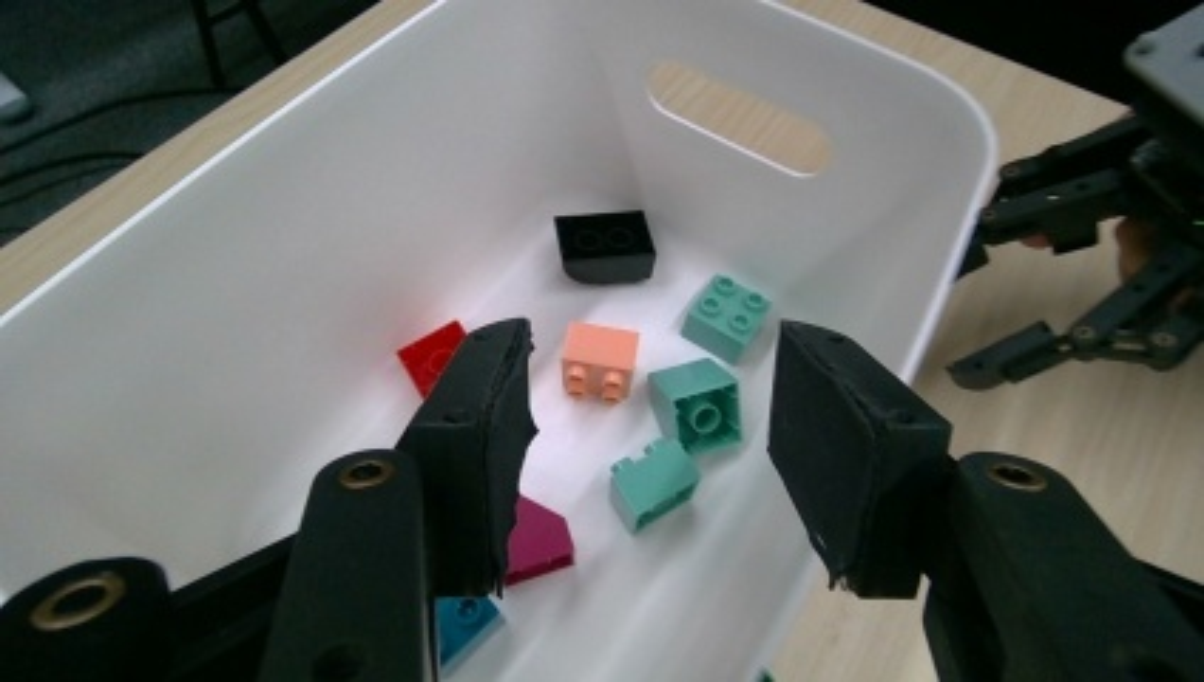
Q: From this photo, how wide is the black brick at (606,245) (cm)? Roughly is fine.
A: Approx. 5 centimeters
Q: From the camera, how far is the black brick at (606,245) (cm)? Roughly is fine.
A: Approx. 31 centimeters
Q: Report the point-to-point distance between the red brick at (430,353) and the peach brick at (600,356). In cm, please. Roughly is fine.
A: Approx. 8 centimeters
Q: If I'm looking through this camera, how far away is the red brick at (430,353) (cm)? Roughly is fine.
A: Approx. 28 centimeters
